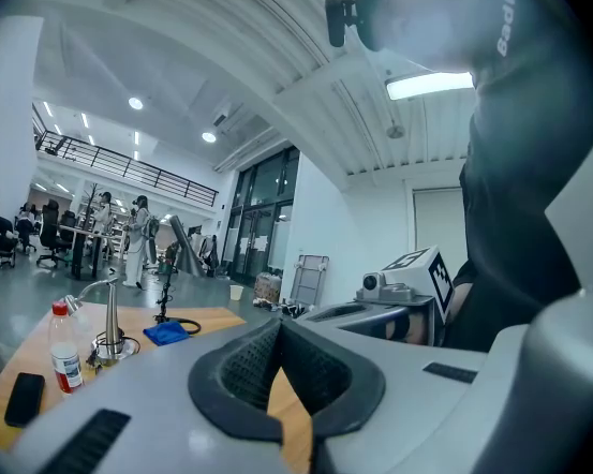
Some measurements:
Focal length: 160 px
<question>how far away is point [343, 189] from point [380, 245]
[meters] Just the number.</question>
<answer>1.23</answer>
<question>how far away is point [280, 190] from point [389, 135]
[meters] Just the number.</question>
<answer>3.34</answer>
<question>how far away is point [189, 163] from point [321, 203]
[meters] Just the number.</question>
<answer>5.01</answer>
<question>Is it point [389, 135] or point [321, 203] that's farther from the camera?</question>
<answer>point [321, 203]</answer>
<question>What is the depth value of point [380, 245]? [meters] Just the number.</question>
<answer>2.48</answer>
<question>Which of these is closer to the viewer: point [189, 163] or point [343, 189]?</question>
<answer>point [343, 189]</answer>
<question>When you look at this photo, can you tell me which of the two, point [280, 190] or point [213, 189], is positioned farther away from the camera that took it?</question>
<answer>point [213, 189]</answer>
